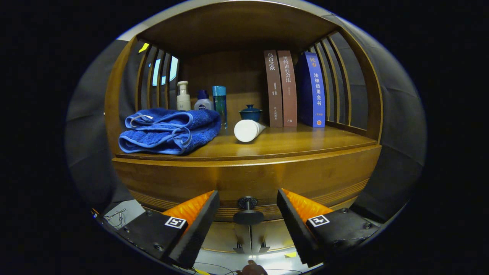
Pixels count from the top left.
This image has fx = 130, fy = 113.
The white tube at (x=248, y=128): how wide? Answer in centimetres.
Roughly 4 centimetres
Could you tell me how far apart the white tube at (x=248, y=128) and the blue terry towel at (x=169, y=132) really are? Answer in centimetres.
Roughly 12 centimetres
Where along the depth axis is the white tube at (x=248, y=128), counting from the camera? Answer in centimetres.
Roughly 19 centimetres
